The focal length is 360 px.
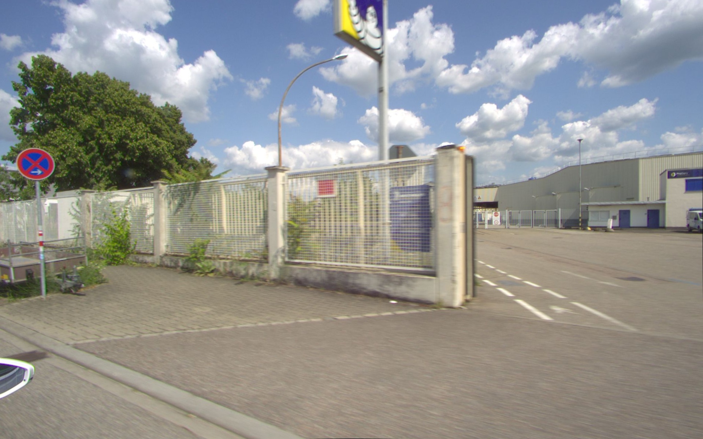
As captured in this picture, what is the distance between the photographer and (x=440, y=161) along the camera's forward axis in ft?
19.1

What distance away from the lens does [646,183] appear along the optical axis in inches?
1954

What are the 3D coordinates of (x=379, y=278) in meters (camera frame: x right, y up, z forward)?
(0.49, -0.91, 6.47)

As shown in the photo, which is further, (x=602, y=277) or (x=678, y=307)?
(x=602, y=277)

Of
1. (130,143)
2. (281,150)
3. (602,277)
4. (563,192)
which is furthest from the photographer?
(563,192)

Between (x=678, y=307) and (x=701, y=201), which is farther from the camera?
(x=701, y=201)

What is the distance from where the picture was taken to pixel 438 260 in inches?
240

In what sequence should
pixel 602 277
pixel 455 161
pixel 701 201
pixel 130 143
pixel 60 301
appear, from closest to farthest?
pixel 455 161 → pixel 60 301 → pixel 602 277 → pixel 130 143 → pixel 701 201

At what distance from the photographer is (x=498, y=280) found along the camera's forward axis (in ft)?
28.2

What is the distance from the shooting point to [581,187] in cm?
6467

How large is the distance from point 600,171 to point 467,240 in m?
66.2

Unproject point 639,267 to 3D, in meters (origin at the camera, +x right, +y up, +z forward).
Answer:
(8.98, -1.26, 11.22)

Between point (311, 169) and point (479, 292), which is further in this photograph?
point (311, 169)

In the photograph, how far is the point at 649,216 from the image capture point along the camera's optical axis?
40210 mm

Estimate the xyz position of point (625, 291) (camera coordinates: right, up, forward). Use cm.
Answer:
(571, -130, 749)

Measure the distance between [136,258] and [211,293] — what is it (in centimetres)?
556

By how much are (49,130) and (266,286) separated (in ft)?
88.4

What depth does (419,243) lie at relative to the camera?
660cm

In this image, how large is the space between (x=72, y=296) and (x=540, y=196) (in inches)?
3278

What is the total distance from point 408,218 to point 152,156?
25143mm

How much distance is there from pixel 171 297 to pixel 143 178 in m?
28.6

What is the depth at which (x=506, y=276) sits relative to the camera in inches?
368

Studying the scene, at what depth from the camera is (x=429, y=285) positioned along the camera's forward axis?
5957mm
